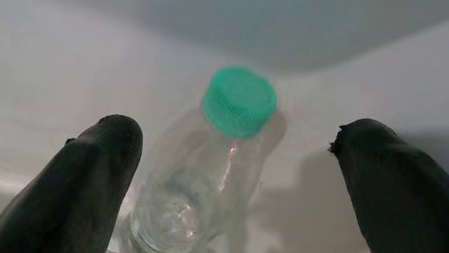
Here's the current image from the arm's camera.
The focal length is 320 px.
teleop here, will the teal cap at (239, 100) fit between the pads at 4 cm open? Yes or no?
yes
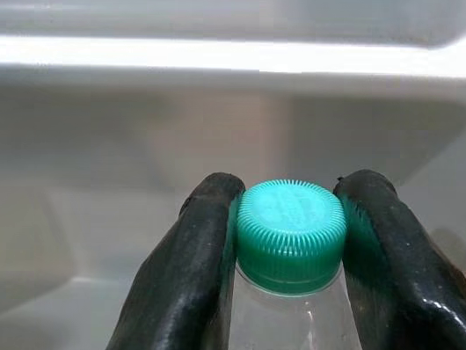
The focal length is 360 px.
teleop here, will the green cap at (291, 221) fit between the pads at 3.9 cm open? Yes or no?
yes
